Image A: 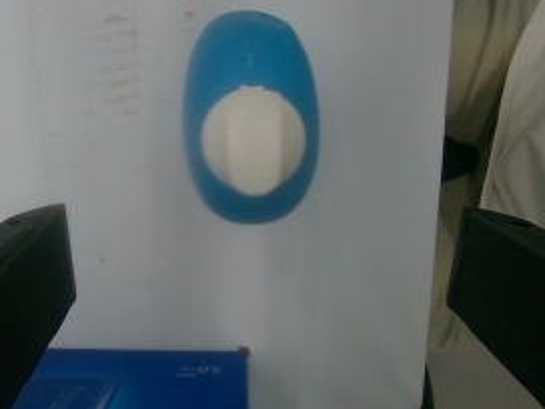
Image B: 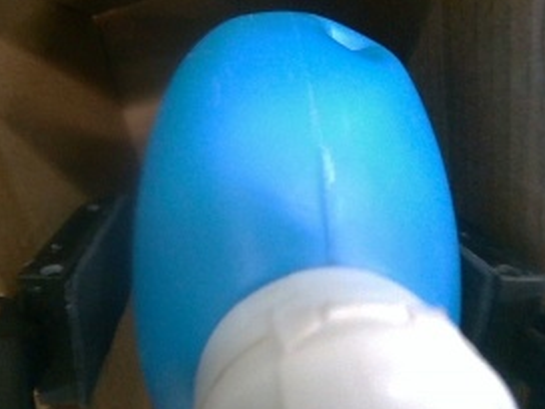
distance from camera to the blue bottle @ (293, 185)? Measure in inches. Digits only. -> 2.6
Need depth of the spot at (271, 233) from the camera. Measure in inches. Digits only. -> 2.6
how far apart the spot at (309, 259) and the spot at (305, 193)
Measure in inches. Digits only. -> 0.4
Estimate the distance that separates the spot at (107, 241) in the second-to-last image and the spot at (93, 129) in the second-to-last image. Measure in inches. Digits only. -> 3.7
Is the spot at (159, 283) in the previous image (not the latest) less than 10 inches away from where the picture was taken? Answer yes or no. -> No.
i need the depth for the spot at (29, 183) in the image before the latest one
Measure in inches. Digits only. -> 13.2
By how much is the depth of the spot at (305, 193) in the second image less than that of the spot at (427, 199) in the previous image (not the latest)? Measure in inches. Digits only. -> 11.6
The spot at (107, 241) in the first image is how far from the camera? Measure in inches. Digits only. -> 13.8
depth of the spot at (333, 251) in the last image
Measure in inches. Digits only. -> 2.6
